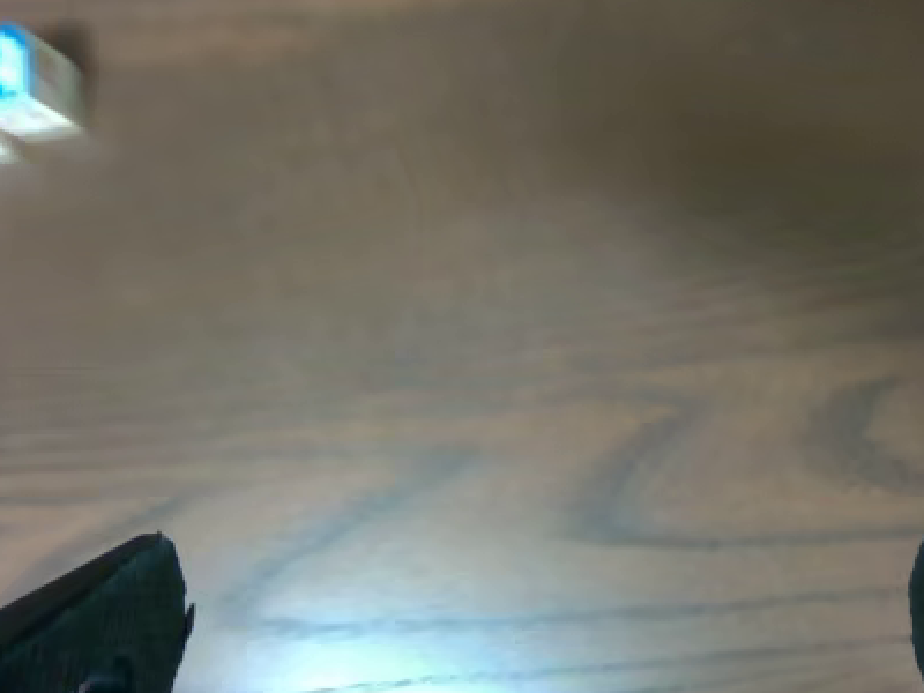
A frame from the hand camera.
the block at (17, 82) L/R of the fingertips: left
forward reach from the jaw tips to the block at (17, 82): 0.225 metres
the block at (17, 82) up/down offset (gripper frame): 0.035 metres up
